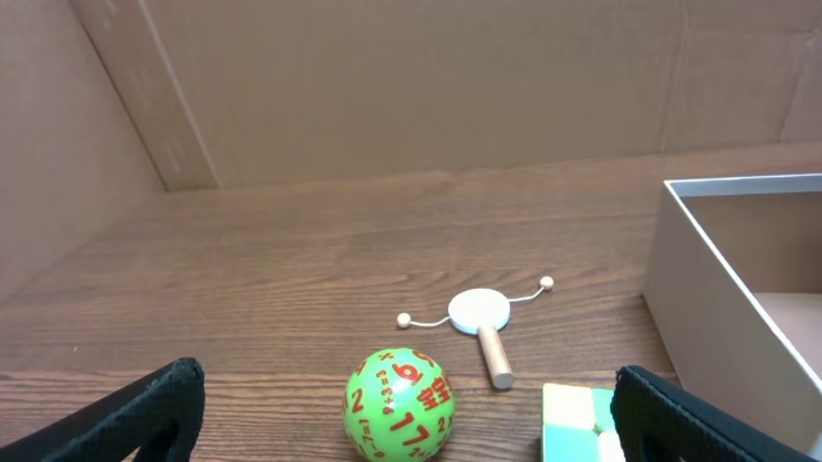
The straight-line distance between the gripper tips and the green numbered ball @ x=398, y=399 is 13.4 cm.
